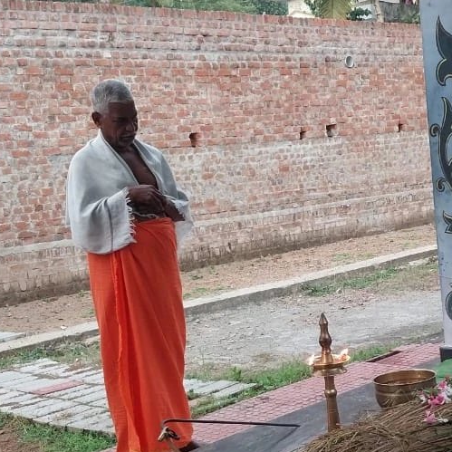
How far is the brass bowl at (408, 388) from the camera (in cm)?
395.7
